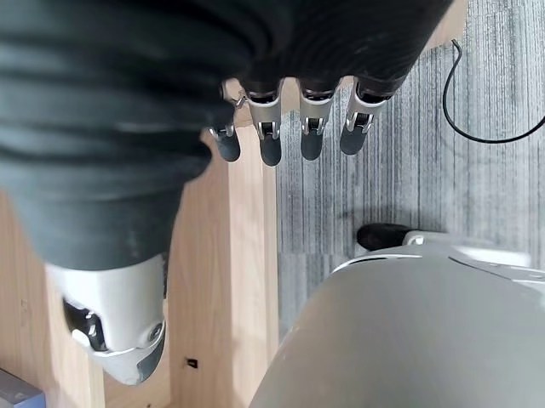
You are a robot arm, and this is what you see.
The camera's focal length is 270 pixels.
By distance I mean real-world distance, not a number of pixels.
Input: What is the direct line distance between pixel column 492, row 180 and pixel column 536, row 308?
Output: 48.9cm
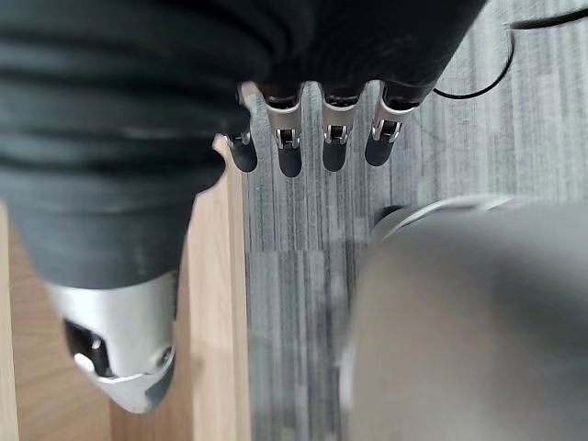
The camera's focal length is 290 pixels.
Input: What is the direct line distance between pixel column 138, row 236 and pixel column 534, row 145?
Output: 68.8cm
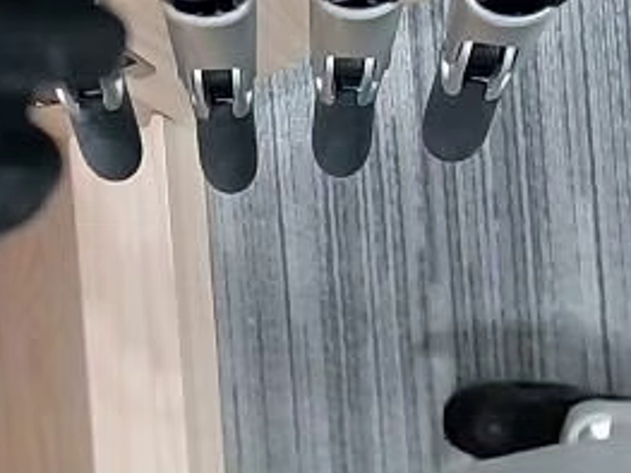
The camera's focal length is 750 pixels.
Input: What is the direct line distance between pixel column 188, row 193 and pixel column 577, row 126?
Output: 32.2cm
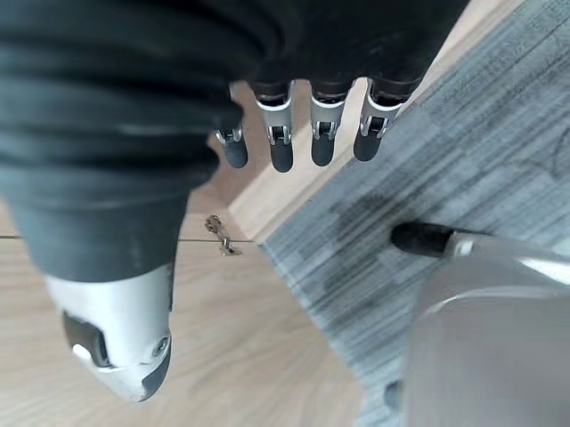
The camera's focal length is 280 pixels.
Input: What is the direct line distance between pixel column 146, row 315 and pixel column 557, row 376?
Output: 18.3cm
